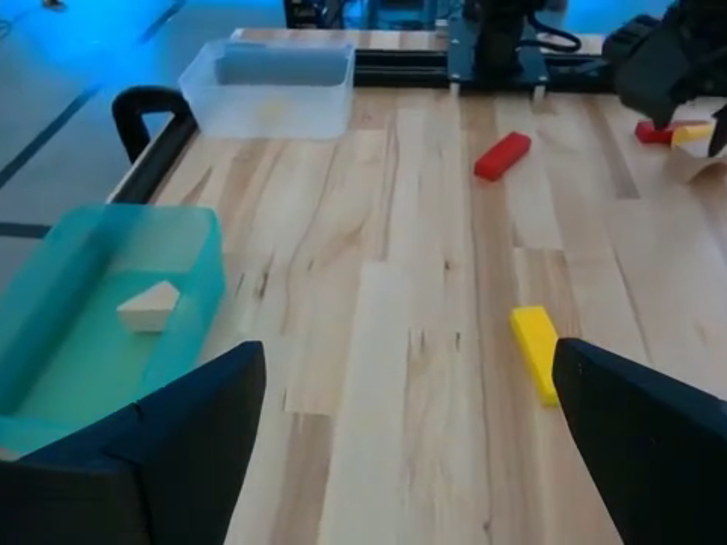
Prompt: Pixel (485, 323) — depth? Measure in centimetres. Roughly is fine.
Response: 38

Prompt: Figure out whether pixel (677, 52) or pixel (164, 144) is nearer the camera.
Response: pixel (677, 52)

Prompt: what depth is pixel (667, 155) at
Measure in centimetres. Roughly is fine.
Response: 53

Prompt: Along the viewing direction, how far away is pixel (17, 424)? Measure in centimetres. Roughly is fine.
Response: 26

